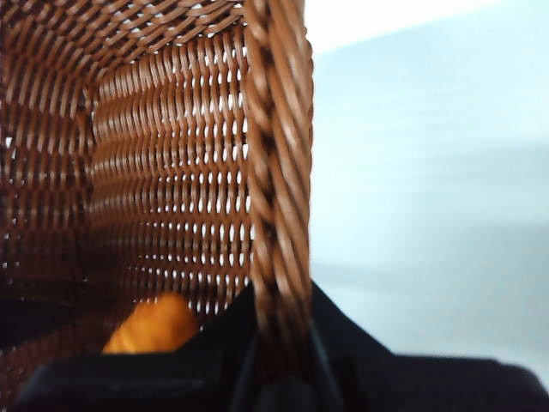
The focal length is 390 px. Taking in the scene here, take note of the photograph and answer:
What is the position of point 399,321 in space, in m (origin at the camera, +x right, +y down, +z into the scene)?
(0.075, 0.074, 0.246)

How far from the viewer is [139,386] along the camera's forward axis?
53 mm

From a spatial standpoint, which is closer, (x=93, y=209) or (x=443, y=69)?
(x=93, y=209)

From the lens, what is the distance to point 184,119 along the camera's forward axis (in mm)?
200

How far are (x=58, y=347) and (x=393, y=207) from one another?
222 mm

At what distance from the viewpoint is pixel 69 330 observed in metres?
0.22

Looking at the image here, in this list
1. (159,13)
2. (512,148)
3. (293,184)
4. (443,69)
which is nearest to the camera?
(293,184)

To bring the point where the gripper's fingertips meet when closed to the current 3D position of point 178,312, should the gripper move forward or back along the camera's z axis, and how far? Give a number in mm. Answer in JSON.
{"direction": "forward", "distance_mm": 43}

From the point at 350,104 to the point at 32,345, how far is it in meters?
0.27

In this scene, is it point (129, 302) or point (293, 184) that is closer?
point (293, 184)

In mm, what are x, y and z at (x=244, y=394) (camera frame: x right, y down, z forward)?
(-7, 37, 75)

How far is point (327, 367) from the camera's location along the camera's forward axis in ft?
0.24

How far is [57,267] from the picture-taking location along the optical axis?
225mm

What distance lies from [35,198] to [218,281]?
0.12 m

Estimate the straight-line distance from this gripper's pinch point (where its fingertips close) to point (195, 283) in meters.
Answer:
0.08

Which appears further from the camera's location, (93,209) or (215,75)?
(93,209)

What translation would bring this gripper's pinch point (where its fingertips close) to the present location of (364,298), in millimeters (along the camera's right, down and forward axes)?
(55, 34, 138)

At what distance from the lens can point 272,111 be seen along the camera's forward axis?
0.09 m

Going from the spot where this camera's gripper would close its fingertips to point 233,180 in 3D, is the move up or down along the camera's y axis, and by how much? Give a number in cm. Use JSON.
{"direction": "up", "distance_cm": 4.1}

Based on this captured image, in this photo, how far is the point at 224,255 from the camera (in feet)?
0.59

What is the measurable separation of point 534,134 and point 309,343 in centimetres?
22.1

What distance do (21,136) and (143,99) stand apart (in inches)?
2.85

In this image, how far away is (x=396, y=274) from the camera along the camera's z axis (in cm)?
25.5

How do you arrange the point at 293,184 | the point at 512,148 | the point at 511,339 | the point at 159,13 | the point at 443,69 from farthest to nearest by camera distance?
the point at 443,69 > the point at 512,148 > the point at 511,339 > the point at 159,13 > the point at 293,184

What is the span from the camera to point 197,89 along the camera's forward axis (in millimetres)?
197

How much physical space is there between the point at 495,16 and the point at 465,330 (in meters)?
0.21

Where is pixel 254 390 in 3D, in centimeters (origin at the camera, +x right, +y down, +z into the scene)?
(-0.6, 4.2, 8.8)
